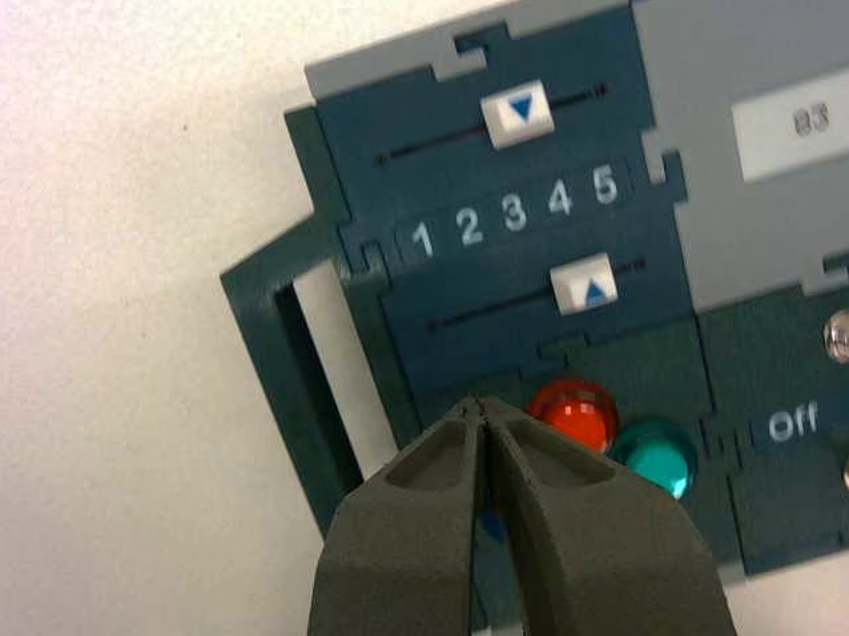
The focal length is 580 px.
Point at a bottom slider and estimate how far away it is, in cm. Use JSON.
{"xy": [584, 282], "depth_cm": 18.2}
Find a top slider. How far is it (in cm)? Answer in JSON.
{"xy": [518, 113], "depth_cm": 16.3}
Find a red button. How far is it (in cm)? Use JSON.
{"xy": [571, 411], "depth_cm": 19.2}
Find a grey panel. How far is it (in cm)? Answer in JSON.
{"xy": [813, 124], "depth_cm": 18.2}
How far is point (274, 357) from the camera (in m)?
0.193
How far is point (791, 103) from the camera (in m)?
0.180
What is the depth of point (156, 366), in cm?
28.4
